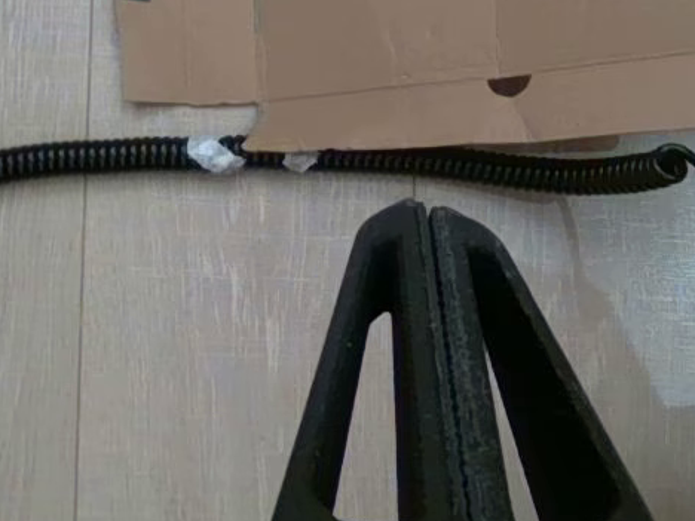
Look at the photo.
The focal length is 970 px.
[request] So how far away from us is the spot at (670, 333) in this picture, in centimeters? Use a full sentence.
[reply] In camera coordinates, the spot at (670, 333) has a depth of 61.7 centimeters.
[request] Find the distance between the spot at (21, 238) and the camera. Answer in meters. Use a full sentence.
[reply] The depth of the spot at (21, 238) is 0.612 meters.
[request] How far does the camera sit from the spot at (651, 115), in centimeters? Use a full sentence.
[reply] In camera coordinates, the spot at (651, 115) has a depth of 51.9 centimeters.
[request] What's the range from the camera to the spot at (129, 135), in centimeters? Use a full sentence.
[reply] The spot at (129, 135) is at a depth of 61.6 centimeters.
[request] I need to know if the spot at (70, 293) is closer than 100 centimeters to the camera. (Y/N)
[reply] Y.
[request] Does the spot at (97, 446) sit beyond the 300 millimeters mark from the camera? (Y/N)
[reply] Y.
